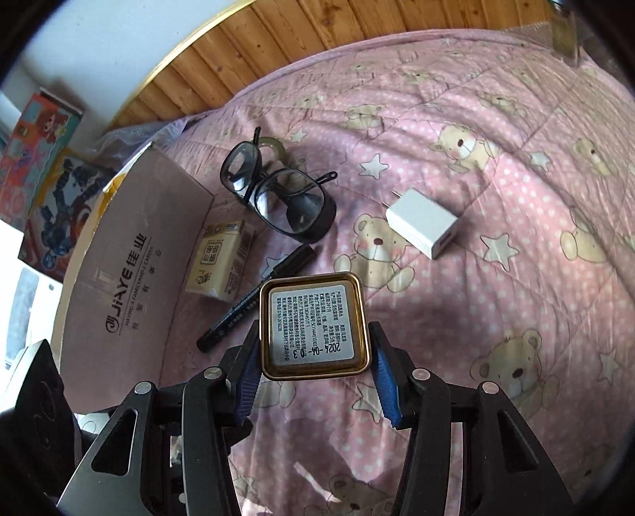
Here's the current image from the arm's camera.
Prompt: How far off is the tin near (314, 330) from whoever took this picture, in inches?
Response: About 4.0 inches from the camera.

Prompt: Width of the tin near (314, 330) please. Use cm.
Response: About 4.6 centimetres.

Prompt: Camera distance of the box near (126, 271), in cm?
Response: The depth is 19.3 centimetres.

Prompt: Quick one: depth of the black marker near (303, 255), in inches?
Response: Its depth is about 7.4 inches.

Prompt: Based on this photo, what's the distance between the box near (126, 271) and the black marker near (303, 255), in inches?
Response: Just about 7.1 inches.

